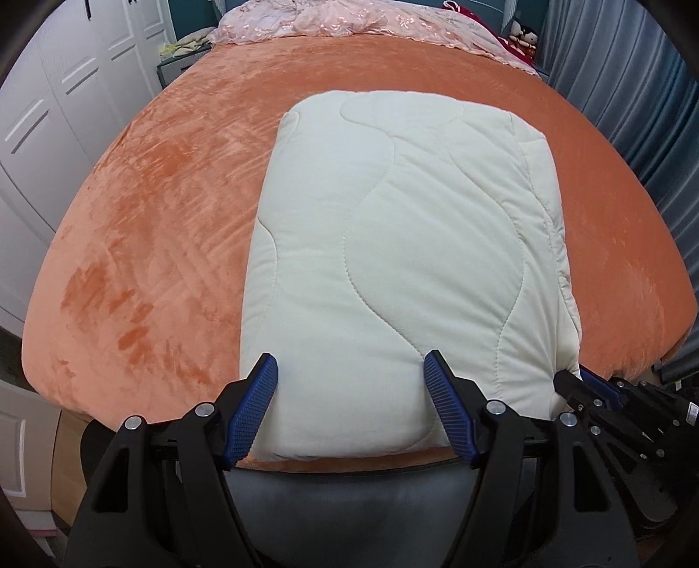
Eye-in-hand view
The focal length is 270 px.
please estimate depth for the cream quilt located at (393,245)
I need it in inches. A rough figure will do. 6
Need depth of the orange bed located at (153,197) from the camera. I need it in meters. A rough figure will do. 0.31
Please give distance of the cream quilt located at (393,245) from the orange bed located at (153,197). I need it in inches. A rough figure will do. 15
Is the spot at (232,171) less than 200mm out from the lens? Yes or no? no
